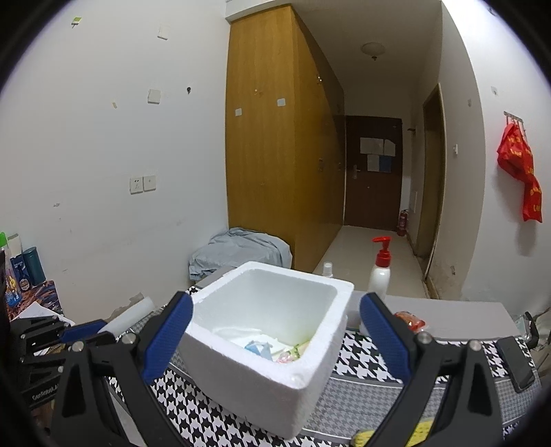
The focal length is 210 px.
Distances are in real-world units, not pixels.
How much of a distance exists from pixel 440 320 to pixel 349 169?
11.055 feet

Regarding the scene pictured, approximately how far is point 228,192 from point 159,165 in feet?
2.116

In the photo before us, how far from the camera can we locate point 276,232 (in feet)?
4.895

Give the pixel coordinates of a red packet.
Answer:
(409, 319)

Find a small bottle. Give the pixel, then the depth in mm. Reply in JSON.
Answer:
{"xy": [327, 270], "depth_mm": 380}

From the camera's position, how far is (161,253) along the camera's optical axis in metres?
1.094

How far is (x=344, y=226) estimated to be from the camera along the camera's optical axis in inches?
141.82

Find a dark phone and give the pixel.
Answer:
[517,364]

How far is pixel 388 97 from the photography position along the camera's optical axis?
260.3 cm

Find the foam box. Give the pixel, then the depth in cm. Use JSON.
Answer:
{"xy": [275, 344], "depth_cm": 31.0}

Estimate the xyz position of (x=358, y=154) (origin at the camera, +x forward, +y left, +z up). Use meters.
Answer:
(3.177, -1.380, 1.338)

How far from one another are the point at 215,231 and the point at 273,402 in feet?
4.796

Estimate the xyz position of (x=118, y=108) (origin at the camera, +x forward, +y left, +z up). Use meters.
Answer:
(0.677, 0.778, 0.623)

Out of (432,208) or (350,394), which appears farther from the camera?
(432,208)

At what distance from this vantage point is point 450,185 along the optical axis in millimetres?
1257

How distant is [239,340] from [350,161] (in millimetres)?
3549

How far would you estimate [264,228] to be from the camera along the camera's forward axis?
59.90 inches

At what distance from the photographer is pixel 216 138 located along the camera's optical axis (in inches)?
53.93

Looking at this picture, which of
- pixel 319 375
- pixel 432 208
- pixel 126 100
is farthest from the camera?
pixel 432 208

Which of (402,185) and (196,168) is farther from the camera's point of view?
(402,185)

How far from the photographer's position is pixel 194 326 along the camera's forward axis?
0.178 m

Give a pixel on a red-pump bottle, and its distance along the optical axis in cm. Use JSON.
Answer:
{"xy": [381, 271], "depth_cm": 31.4}
